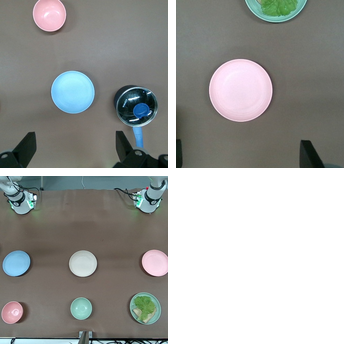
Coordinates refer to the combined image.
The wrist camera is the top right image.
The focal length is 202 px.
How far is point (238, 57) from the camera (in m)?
0.650
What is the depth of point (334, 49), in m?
0.645
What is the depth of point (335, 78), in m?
0.655
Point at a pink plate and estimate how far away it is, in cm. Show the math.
Position in the image: (240, 90)
Edges: (209, 90), (272, 90)
Apparent size = 272 − 209 = 63 px
Real size ≈ 20.3 cm
Distance = focal length × real size ÷ apparent size = 202 × 20.3 ÷ 63 = 65.1 cm
